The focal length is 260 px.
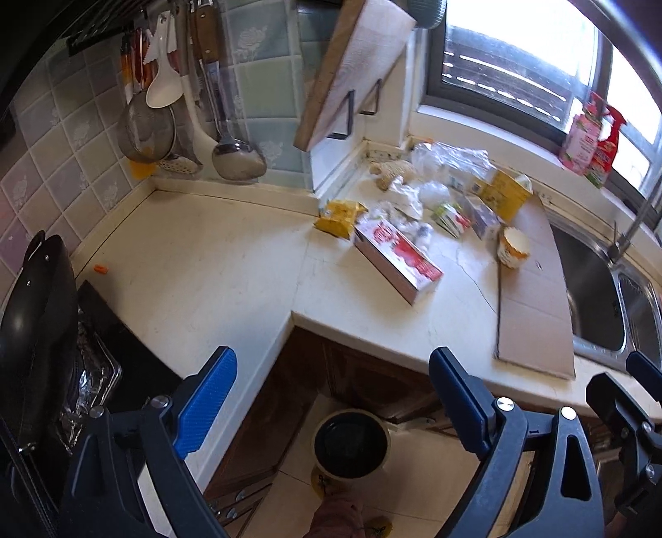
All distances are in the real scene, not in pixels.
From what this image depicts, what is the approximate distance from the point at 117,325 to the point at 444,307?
0.515 meters

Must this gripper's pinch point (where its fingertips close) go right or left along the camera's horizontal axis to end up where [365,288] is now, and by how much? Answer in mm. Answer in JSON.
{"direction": "right", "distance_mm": 49}

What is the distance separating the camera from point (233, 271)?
1.223 feet

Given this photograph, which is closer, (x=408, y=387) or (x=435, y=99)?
(x=408, y=387)

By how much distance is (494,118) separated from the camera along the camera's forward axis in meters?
0.507

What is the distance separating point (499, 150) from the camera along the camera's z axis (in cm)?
48.7

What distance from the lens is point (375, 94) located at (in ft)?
1.241

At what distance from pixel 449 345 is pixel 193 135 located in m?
0.499

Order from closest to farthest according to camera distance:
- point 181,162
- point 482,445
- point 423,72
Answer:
1. point 482,445
2. point 181,162
3. point 423,72

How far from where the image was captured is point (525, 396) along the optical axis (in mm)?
243

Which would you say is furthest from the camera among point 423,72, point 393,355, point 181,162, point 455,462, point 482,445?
point 455,462

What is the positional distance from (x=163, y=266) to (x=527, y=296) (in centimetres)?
61.9

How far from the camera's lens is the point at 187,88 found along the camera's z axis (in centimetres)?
26.1

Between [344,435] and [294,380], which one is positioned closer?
[294,380]

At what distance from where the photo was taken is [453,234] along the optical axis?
1.311 feet

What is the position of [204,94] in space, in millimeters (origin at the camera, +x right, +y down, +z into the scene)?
(-196, -289, 283)

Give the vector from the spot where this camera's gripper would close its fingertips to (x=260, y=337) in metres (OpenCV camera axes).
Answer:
(-0.086, 0.039, 0.177)

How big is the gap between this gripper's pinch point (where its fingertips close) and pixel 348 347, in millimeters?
231

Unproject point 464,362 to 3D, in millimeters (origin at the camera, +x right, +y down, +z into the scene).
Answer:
(168, 104, 273)

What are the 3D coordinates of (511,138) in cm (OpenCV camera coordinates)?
(48.9, -37.8, 47.3)

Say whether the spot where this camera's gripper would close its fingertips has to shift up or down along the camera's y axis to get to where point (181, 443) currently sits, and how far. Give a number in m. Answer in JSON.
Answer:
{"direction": "down", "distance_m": 0.018}

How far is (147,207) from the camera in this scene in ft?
1.679

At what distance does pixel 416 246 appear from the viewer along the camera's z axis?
1.222 ft

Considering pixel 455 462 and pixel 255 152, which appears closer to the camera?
pixel 255 152

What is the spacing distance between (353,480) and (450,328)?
1.937 feet

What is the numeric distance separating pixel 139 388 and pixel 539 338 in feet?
1.876

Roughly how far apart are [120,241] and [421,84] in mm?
875
